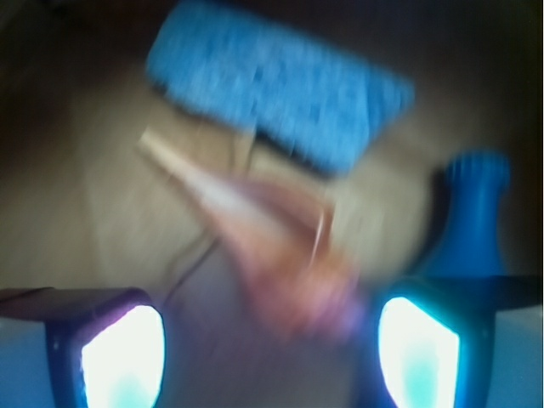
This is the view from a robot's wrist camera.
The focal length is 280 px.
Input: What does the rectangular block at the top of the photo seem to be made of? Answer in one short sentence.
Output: It seems to be made of soft, porous sponge material.
Input: distance camera the surface at column 276, row 329
Answer in a sentence.
Output: The camera sees the surface at column 276, row 329 at a depth of 10.2 cm.
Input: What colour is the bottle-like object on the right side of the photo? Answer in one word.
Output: Blue
Input: does the surface at column 167, row 110 exceed 6 cm in distance from the camera
Output: yes
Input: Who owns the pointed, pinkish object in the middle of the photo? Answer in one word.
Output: Unknown
Input: How far away from the viewer does the blue bottle located at column 472, row 212 sit? Answer in a sentence.
Output: The blue bottle located at column 472, row 212 lies at roughly 10.0 cm from the camera.
